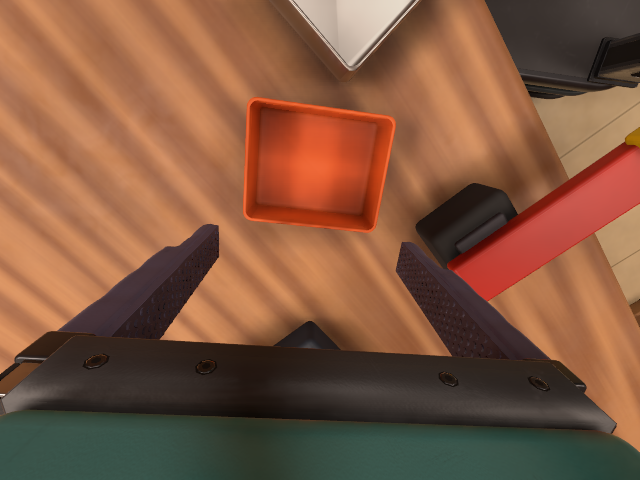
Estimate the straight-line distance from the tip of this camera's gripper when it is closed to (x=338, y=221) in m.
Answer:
0.079

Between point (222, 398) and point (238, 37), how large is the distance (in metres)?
0.293

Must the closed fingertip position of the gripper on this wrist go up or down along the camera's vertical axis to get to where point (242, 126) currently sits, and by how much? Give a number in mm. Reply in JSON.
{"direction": "up", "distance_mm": 116}

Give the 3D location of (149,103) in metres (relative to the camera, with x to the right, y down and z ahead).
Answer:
(-0.159, -0.127, 0.269)

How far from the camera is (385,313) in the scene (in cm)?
36.1

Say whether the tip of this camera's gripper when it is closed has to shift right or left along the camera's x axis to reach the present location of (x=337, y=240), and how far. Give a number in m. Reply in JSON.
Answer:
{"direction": "right", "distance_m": 0.026}

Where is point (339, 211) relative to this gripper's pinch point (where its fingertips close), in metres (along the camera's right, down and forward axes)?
(0.027, -0.037, 0.101)

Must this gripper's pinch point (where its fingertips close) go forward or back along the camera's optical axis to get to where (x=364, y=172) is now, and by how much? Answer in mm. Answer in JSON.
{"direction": "forward", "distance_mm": 90}

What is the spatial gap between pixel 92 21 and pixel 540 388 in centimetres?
37.7

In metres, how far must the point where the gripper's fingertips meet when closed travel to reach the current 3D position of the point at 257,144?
0.131

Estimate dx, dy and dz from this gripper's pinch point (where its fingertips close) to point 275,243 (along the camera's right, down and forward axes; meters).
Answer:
(-0.043, -0.003, 0.114)

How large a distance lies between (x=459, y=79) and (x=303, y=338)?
309 millimetres

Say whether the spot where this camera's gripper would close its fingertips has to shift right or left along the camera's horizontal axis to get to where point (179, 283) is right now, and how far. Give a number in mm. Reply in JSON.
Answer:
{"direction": "left", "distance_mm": 61}

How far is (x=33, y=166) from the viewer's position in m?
0.283

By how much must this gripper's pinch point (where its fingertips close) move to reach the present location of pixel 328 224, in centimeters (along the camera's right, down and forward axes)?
(1.4, -2.1, 5.7)

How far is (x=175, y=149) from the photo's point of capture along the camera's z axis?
0.932 feet

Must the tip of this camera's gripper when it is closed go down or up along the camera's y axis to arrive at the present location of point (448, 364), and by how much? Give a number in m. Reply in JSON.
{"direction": "down", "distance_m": 0.027}

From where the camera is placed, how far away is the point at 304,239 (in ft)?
1.058

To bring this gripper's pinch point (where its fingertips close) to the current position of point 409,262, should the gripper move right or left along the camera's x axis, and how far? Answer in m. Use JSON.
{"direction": "right", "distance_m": 0.066}

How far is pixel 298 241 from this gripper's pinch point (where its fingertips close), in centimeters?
11.6
